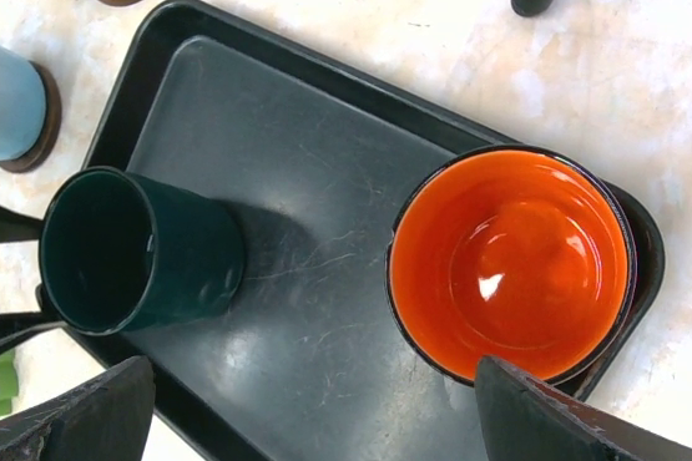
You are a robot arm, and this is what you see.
> To keep a tool well away from the small orange-red cup at column 513, row 253, on which side of the dark green mug at column 124, row 251 should it wait, left or right in the image?
left
> Taking rightward in the camera view as positive, is the sideways position of the dark green mug at column 124, row 251 minus that of the gripper negative or positive?
negative
